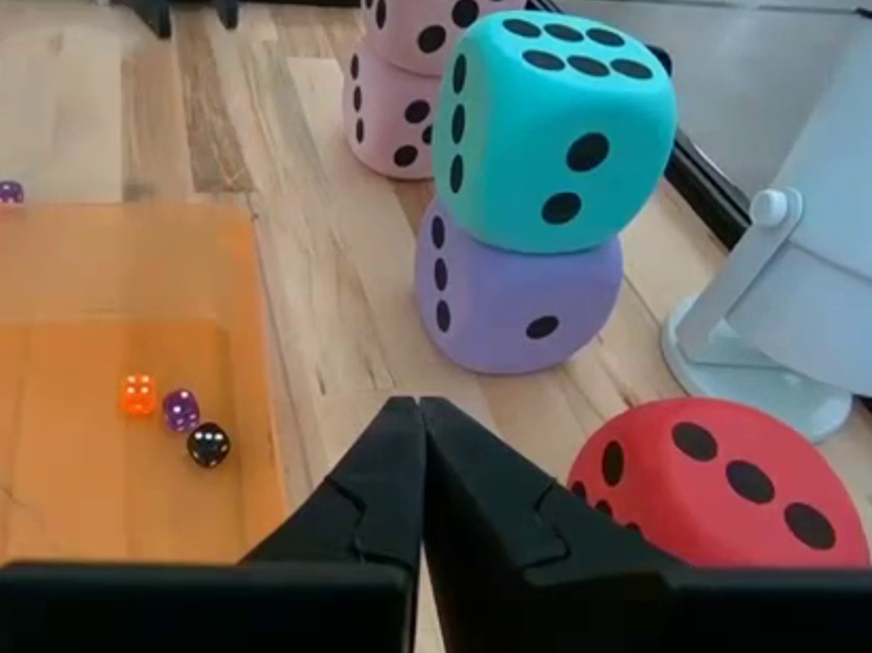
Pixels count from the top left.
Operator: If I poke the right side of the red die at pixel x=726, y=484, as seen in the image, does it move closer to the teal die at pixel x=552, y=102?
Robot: yes
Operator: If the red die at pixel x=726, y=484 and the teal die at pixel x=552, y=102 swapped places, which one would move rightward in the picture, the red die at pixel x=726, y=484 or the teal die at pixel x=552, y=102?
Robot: the teal die
